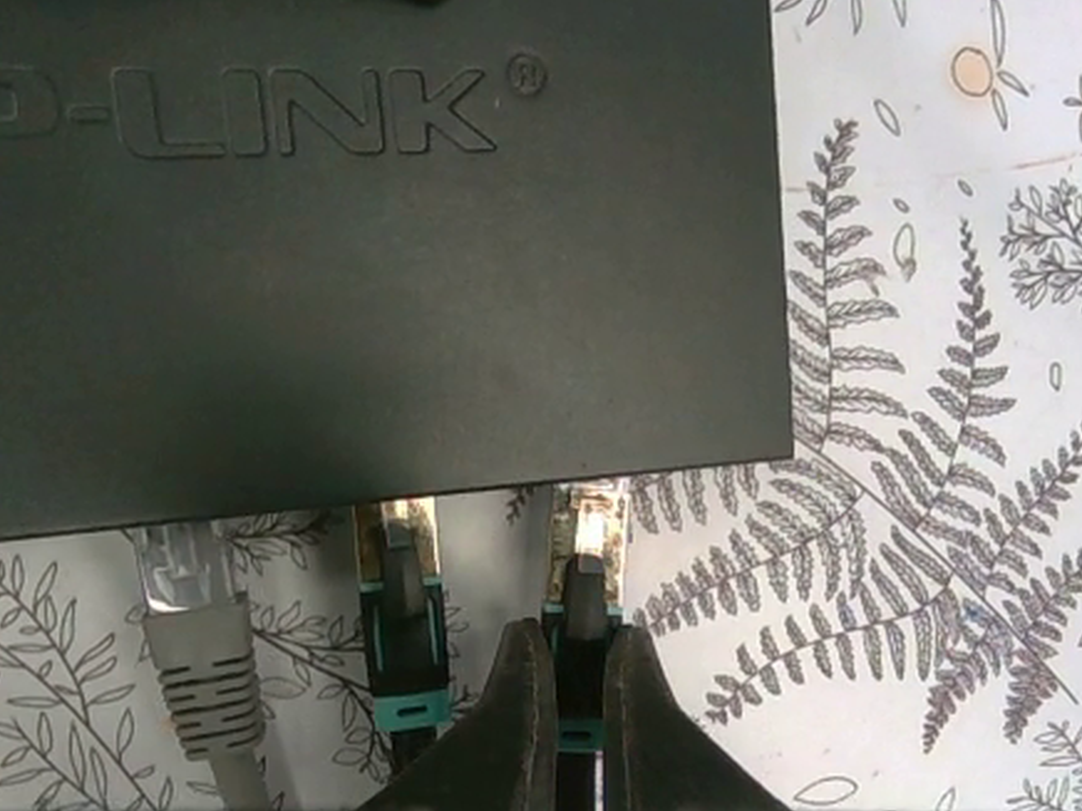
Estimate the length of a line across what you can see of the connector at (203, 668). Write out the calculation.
Actual size ≈ 1.3 cm
Endpoints: (161, 675), (254, 661)
Apparent size = sqrt((254 - 161)^2 + (675 - 661)^2) = 94 px
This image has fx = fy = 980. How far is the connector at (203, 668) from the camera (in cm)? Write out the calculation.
Distance = focal length * actual size / apparent size = 980 * 1.3 / 94 = 13.6 cm
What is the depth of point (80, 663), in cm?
14.3
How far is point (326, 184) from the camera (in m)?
0.117
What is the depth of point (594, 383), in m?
0.130
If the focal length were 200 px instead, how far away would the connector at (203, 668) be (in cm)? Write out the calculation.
Distance = focal length * actual size / apparent size = 200 * 1.3 / 94 = 2.8 cm
